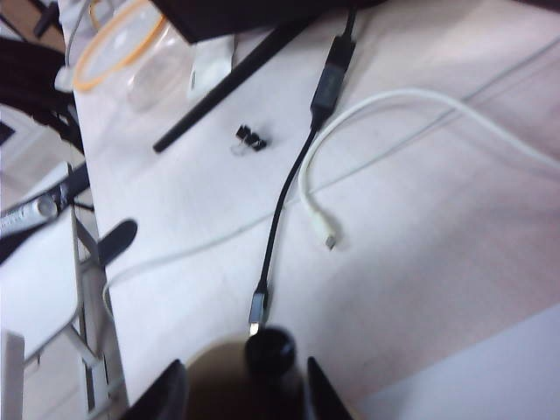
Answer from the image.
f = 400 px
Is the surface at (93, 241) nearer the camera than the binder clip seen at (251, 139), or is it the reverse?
the binder clip seen at (251, 139)
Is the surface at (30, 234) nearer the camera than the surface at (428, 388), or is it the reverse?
the surface at (428, 388)
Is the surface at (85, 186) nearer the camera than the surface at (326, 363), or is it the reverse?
the surface at (326, 363)
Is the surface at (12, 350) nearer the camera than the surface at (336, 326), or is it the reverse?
the surface at (336, 326)
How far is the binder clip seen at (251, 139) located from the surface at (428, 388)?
24.1 centimeters
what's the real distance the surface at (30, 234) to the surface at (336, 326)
142.0 centimeters
